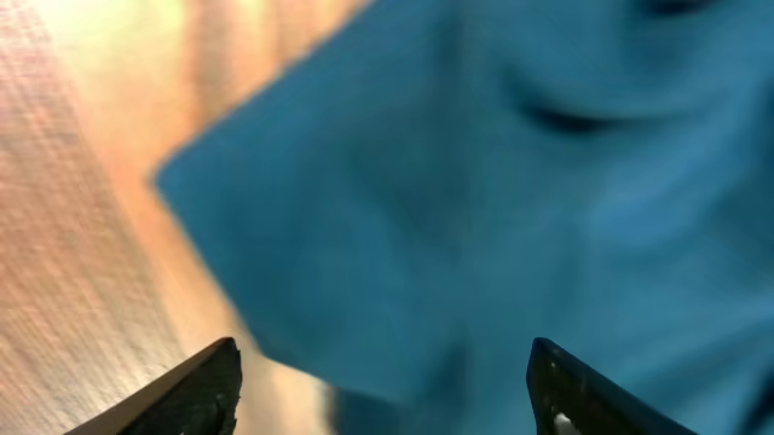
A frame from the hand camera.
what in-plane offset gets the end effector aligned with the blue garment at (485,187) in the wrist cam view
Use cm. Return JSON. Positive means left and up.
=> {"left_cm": -3.5, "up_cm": 2.2}
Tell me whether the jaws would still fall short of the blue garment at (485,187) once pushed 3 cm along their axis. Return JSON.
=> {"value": true}
